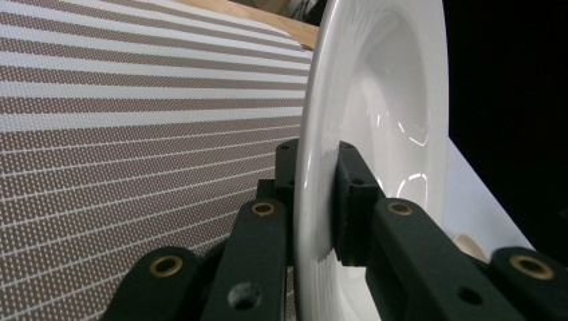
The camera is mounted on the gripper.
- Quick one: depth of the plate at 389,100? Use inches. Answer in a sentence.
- Along the camera's viewing axis, the plate at 389,100 is 7.2in out.
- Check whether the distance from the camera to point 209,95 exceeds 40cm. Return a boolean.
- false
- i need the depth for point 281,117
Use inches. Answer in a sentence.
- Seen from the camera, point 281,117 lies at a depth of 11.4in.
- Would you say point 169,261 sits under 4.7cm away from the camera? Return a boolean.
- false
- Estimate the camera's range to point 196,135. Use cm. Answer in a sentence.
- The distance from the camera to point 196,135 is 21.6cm.
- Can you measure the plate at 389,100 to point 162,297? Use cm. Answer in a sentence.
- In the real scene, the plate at 389,100 and point 162,297 are separated by 17.1cm, point to point.
